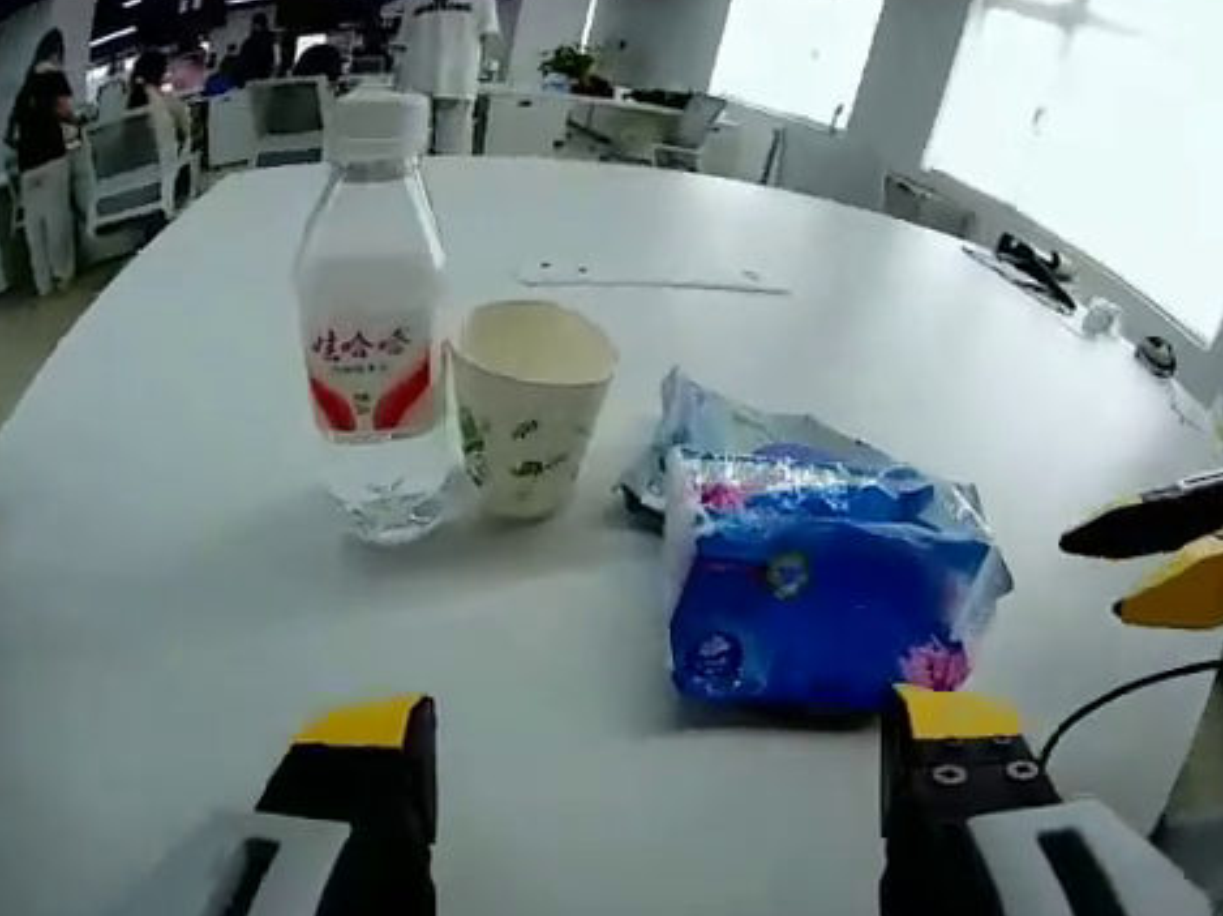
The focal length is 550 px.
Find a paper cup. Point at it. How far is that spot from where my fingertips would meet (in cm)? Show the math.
Where the fingertips would meet: at (648, 669), depth ~ 12.4 cm
Paper cup: at (546, 390), depth ~ 19.4 cm
Ahead = object depth - fingertip depth = 19.4 - 12.4 = 7.0 cm
Right of the fingertips ~ -3.8 cm
Down from the fingertips ~ -7.4 cm
Distance = sqrt(ahead**2 + right**2 + down**2) = sqrt(7.0**2 + (-3.8)**2 + (-7.4)**2) = 10.9 cm
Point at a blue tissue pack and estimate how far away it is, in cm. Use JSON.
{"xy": [825, 580], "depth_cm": 20.6}
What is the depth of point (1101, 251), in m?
1.71
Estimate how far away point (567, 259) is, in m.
0.50
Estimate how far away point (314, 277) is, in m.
0.14
